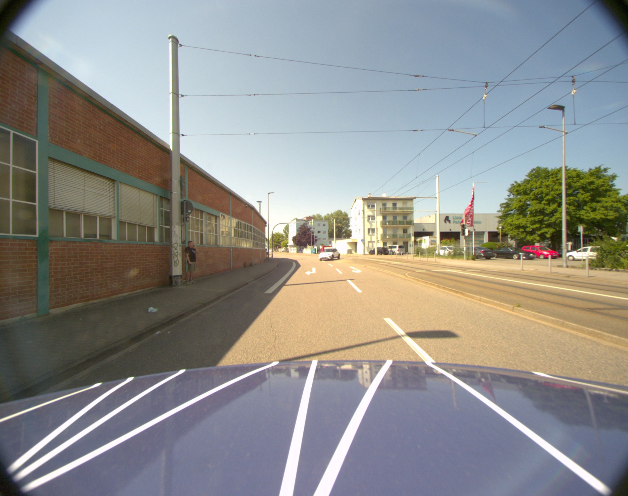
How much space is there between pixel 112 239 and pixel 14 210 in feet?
6.90

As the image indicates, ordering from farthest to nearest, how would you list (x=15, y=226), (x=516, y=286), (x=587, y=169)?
(x=587, y=169) > (x=516, y=286) > (x=15, y=226)

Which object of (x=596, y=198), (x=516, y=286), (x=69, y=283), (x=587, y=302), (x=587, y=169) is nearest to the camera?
(x=69, y=283)

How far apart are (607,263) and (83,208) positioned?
20.7 meters

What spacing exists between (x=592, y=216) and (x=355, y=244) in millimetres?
35525

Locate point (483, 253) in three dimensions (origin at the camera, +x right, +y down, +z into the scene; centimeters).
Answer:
(1806, 38, 2370)

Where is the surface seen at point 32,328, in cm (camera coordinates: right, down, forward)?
(-557, 153, 434)

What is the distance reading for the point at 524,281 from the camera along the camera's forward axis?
31.6 ft

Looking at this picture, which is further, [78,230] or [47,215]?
[78,230]

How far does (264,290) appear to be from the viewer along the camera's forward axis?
9231mm

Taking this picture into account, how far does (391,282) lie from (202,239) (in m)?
9.50

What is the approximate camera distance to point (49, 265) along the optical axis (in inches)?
184

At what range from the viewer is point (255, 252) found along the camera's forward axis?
814 inches

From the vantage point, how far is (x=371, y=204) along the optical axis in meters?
46.3

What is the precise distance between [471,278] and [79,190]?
14.3 metres

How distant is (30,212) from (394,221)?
1836 inches

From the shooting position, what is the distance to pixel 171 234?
792 centimetres

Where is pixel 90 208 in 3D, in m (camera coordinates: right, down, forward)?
(-5.70, -1.05, 5.58)

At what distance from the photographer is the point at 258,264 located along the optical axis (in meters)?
22.2

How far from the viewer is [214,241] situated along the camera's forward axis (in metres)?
12.4

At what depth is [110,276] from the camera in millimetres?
6064

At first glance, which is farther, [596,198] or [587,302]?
[596,198]

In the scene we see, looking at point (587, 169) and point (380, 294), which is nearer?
point (380, 294)
